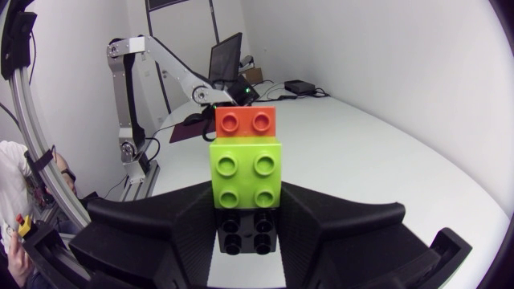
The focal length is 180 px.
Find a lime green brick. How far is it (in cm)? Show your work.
Position in the image: (245, 156)
Edges: (211, 172), (280, 172)
Apparent span = 280 - 211 = 69 px
True span ~ 3.2 cm
Distance from the camera = focal length * true span / apparent span = 180 * 3.2 / 69 = 8.3 cm
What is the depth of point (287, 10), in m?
1.110
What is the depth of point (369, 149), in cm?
46.8
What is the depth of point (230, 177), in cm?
8.3
